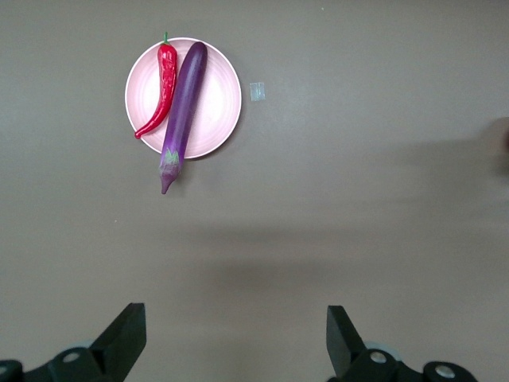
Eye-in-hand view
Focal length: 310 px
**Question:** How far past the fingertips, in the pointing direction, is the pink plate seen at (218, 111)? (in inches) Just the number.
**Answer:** 15.2

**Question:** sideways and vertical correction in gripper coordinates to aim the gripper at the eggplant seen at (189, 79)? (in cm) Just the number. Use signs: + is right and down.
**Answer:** [-9.9, -21.7]

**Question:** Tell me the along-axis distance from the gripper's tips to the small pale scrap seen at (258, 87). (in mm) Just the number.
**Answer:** 390

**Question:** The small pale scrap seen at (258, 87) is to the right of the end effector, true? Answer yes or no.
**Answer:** Yes

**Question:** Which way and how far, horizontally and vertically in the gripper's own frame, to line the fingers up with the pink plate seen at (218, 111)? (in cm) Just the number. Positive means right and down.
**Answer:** [-5.8, -17.2]

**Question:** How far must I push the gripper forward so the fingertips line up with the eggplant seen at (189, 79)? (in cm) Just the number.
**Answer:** 35.2

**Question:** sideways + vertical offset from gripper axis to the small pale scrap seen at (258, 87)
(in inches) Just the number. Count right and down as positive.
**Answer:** [0.5, -8.5]

